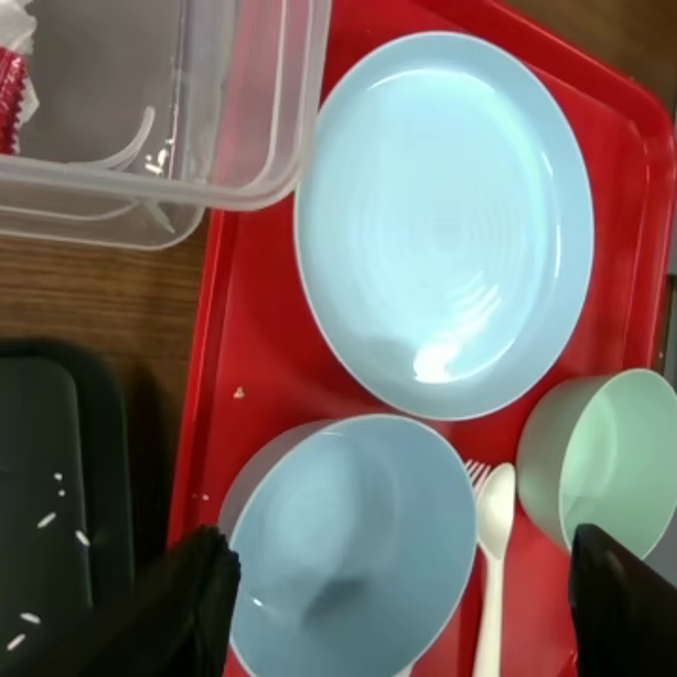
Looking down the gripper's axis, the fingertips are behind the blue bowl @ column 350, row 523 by 6 inches.
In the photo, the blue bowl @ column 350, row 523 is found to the left of the gripper.
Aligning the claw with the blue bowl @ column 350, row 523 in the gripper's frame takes 1 inch to the left and 5 inches down.
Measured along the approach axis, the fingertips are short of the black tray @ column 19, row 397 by 4 inches.
